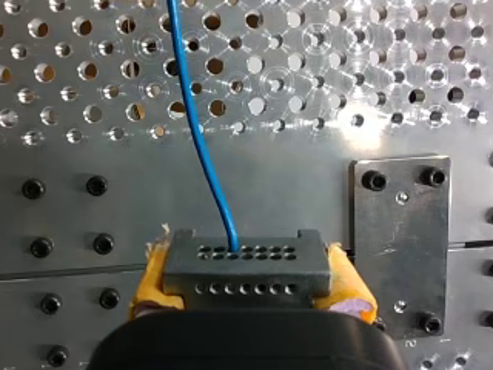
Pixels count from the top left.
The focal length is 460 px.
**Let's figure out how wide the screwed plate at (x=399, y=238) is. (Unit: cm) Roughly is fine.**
5 cm.

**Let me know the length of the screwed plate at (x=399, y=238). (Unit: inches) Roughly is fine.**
4 in.

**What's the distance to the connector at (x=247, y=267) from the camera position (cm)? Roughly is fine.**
11 cm.

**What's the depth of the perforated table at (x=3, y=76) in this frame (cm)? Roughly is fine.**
22 cm.

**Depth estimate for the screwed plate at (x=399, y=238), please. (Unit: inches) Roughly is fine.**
10 in.

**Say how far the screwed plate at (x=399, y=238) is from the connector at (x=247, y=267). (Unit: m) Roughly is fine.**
0.16 m.

